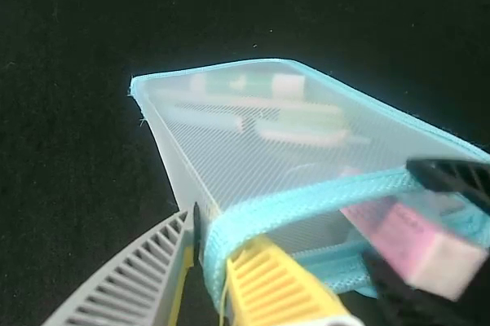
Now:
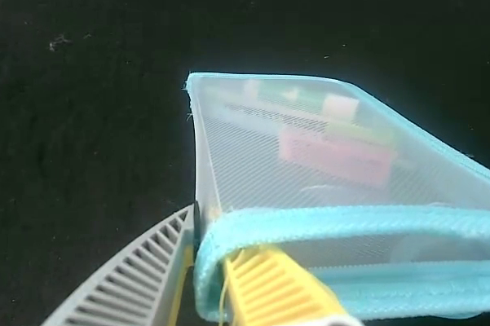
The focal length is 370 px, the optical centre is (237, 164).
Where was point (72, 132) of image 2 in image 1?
[9, 165]
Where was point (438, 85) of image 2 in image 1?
[366, 52]
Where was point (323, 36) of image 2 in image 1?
[248, 23]
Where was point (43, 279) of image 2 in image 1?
[3, 321]
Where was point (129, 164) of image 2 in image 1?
[72, 187]
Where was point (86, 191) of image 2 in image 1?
[33, 223]
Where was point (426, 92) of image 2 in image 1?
[356, 60]
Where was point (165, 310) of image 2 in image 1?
on the gripper
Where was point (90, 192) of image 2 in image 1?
[37, 223]
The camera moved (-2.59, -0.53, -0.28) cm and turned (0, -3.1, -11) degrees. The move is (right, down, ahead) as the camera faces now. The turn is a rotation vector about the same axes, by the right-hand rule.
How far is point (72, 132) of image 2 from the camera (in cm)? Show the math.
Same point in image 1: (9, 165)
Lens distortion: small
Corrected for the turn = (9, 165) rotated by (0, 3.1, 11) degrees = (39, 125)
Disparity in x = 39 - 72 = -33 px
Pixels from centre = 39 - 237 = -198 px
Depth = (focal length * move right - pixels from centre * move ahead) / disparity = (370 * (-2.59) - (-198) * (-0.28)) / (-33) = (-958.3 - 55.44) / (-33) = -1013.74 / (-33) = 30.7 cm
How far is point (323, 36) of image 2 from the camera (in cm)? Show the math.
Same point in image 1: (248, 23)
Lens distortion: small
Corrected for the turn = (248, 23) rotated by (0, 3.1, 11) degrees = (295, 29)
Disparity in x = 295 - 323 = -28 px
Pixels from centre = 295 - 237 = 58 px
Depth = (focal length * move right - pixels from centre * move ahead) / disparity = (370 * (-2.59) - 58 * (-0.28)) / (-28) = (-958.3 - (-16.24)) / (-28) = -942.06 / (-28) = 33.6 cm
